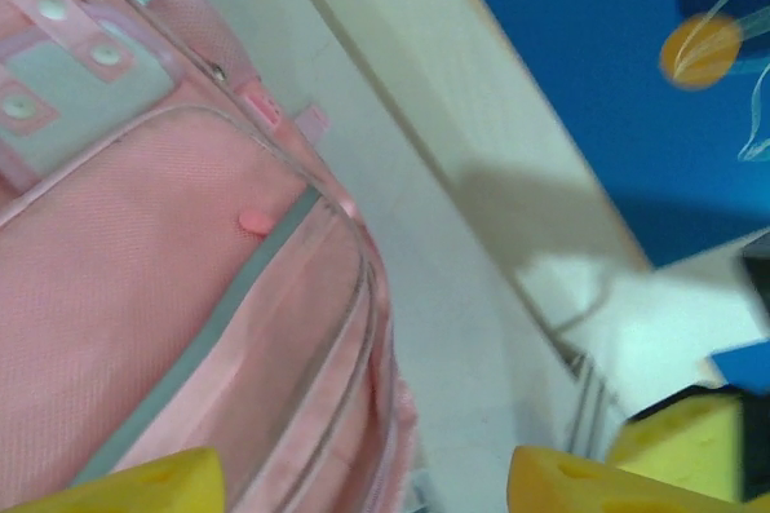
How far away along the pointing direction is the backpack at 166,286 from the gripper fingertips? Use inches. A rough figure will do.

6

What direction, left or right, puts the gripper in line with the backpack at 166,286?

left

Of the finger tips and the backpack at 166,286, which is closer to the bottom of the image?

the finger tips

